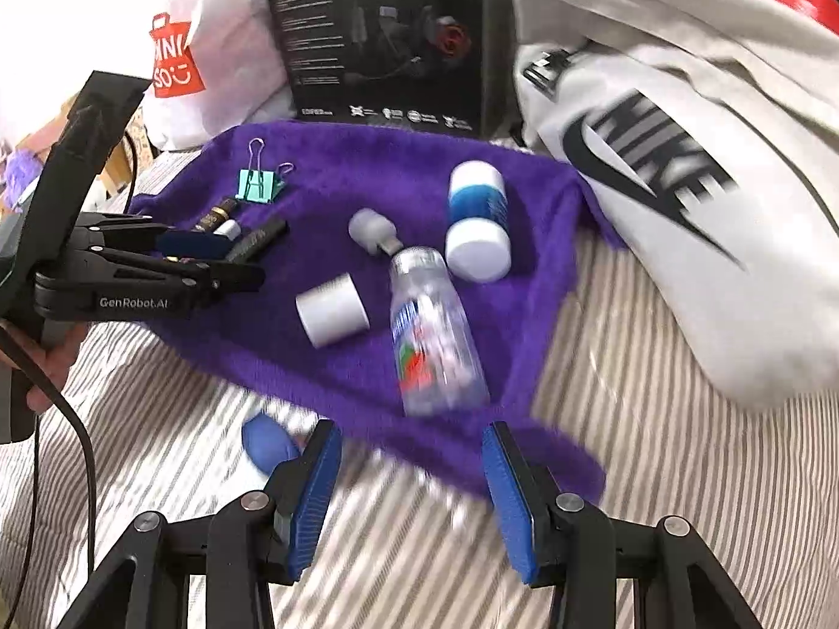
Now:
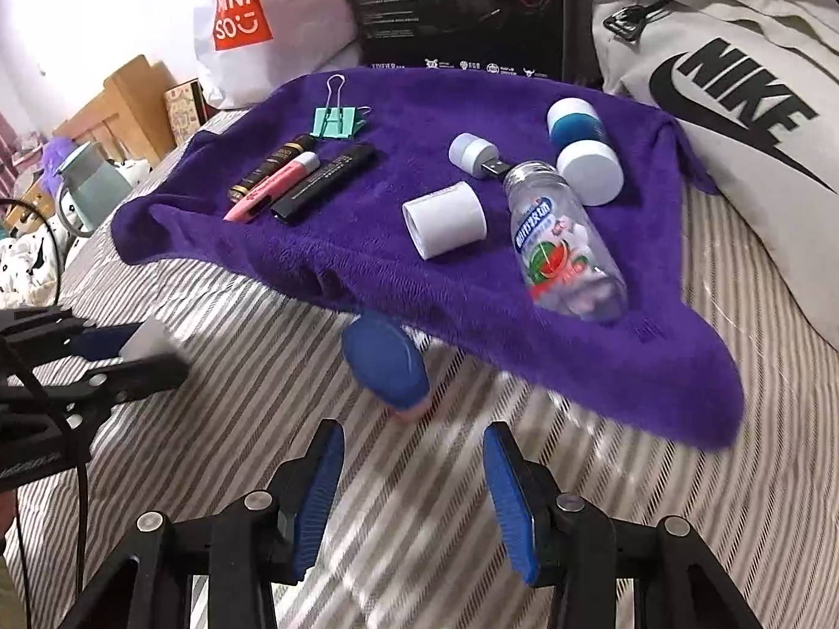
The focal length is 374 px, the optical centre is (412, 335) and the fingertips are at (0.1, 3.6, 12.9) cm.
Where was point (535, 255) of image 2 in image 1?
[402, 355]
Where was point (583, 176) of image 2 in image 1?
[469, 259]
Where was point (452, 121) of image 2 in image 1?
[367, 182]
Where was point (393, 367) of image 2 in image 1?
[276, 455]
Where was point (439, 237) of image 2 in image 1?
[326, 331]
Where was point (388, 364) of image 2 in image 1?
[272, 453]
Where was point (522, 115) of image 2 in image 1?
[433, 175]
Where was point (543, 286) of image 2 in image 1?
[407, 385]
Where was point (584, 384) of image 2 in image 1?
[441, 467]
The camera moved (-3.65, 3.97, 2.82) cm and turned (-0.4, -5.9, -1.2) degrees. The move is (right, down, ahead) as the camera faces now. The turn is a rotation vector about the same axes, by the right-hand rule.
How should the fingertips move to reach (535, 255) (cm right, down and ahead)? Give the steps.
Match in image 1: (402, 355)
Lens distortion: small
With the camera's turn undone = (402, 355) rotated by (0.4, 5.9, 1.2) degrees = (440, 353)
Parallax in y = 353 - 255 = 98 px
Pixels from centre = 353 - 335 = 18 px
Depth = (focal length · move down - pixels from centre · move ahead) / parallax = (374 · 3.97 - 18 · 2.82) / 98 = (1484.78 - 50.76) / 98 = 1434.02 / 98 = 14.6 cm
Right of the camera ≈ 5.1 cm
Down from the camera ≈ -3.3 cm
Offset = (right, down, depth) - fingertips = (5.1, -3.3, 14.6) - (0.1, 3.6, 12.9) = (5.0, -6.9, 1.7) cm
If I closed now, would that point be between the fingertips? no
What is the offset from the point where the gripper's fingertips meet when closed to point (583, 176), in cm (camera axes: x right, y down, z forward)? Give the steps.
Match in image 1: (469, 259)
Lens distortion: too large to triangulate
Depth by eye ≈ 16.5 cm
Right of the camera ≈ 8.8 cm
Down from the camera ≈ -8.2 cm
Offset = (right, down, depth) - fingertips = (8.8, -8.2, 16.5) - (0.1, 3.6, 12.9) = (8.7, -11.8, 3.6) cm
If I closed now, would that point be between the fingertips? no
